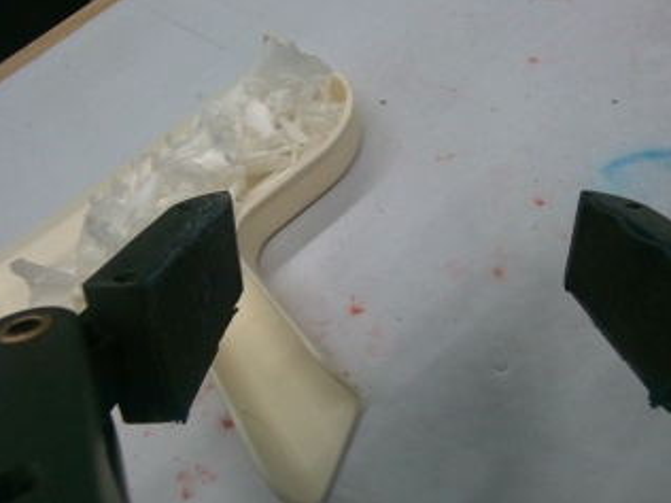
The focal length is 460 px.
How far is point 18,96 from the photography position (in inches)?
12.76

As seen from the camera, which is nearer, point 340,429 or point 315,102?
point 340,429

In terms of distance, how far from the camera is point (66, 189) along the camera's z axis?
24.4cm

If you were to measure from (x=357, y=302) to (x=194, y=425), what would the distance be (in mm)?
62

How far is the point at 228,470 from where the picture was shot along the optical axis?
0.13 metres

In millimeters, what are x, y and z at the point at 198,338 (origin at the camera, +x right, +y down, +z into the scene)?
(-25, 16, 89)

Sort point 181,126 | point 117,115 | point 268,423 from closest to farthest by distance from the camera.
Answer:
1. point 268,423
2. point 181,126
3. point 117,115

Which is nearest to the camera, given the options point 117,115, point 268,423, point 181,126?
point 268,423

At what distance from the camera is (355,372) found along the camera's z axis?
0.447 ft

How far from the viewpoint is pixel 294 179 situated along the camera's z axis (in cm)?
16.4

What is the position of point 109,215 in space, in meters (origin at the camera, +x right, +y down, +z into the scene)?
(-0.077, -0.012, 0.167)

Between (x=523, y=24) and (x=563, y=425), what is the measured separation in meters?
0.17

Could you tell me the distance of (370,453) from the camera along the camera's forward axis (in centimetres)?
12.3

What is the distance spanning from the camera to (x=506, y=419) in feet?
0.38

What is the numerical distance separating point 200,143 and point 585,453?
0.16 m

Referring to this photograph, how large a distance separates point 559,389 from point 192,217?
0.321 feet

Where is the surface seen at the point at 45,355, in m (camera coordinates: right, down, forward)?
(-0.040, 0.014, 0.067)

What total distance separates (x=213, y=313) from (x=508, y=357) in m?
0.08

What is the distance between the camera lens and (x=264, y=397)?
0.14 meters

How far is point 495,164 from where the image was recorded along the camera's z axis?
0.524 ft

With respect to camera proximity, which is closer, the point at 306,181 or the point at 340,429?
the point at 340,429
